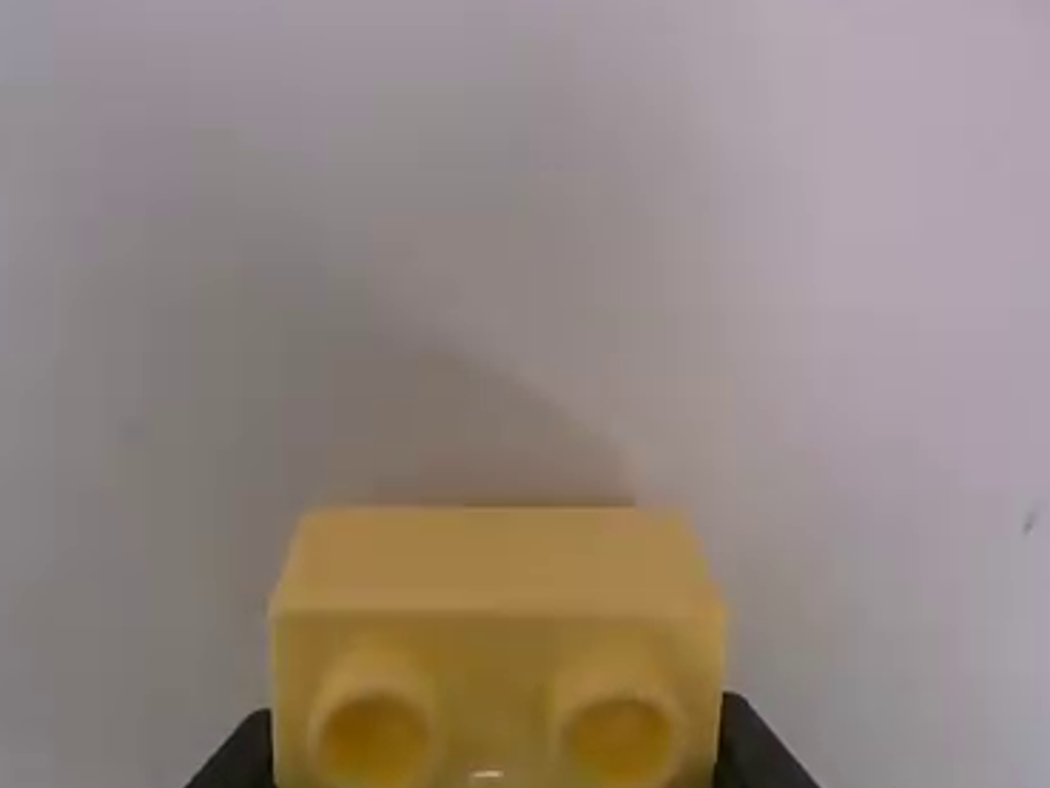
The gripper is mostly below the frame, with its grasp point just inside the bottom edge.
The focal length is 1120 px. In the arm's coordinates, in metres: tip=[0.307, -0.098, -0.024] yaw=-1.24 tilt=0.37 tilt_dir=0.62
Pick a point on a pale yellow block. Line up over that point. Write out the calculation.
Pale yellow block: at (493, 624)
Going straight down, the gripper lands at: (494, 766)
Error right in the image ~ 0.002 m
Error up in the image ~ 0.017 m
Image right, in the arm's axes = (cos(yaw), sin(yaw)) = (cos(-1.24), sin(-1.24)) = (0.325, -0.946)
Image up, in the arm's axes = (-sin(yaw), cos(yaw)) = (0.946, 0.325)
Move = error right * image right + error up * image up = 0.002 * (0.325, -0.946) + 0.017 * (0.946, 0.325) = (0.017, 0.004) m
Target = tip + move = (0.307, -0.098) + (0.017, 0.004) = (0.324, -0.094) m
Length of the move = sqrt(0.017**2 + 0.004**2) = 0.017 m
Lined up already (within 0.02 m)? 0.017 < 0.02, so yes
